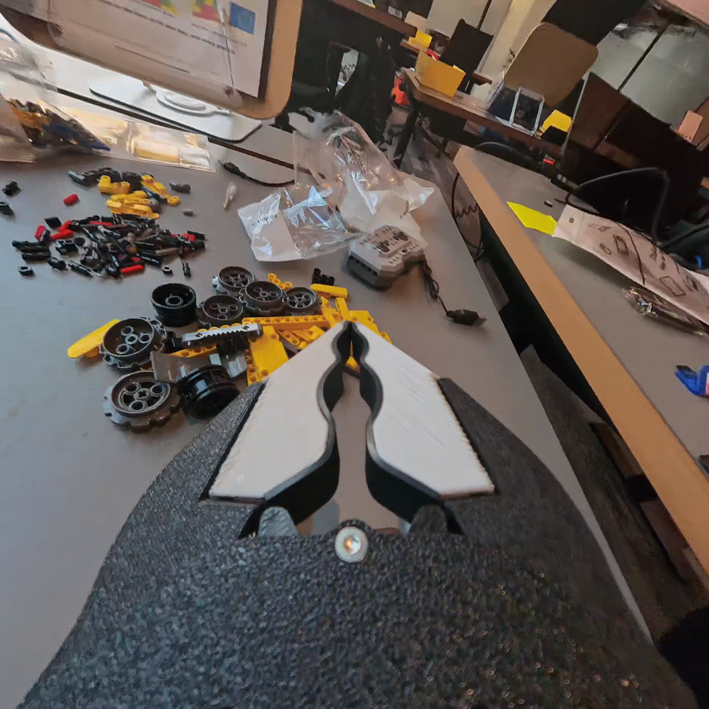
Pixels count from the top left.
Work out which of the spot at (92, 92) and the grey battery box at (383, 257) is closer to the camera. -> Going with the grey battery box at (383, 257).
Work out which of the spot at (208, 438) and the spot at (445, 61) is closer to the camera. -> Going with the spot at (208, 438).
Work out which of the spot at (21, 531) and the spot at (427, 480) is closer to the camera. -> Going with the spot at (427, 480).
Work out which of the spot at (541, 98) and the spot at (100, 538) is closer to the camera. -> Going with the spot at (100, 538).
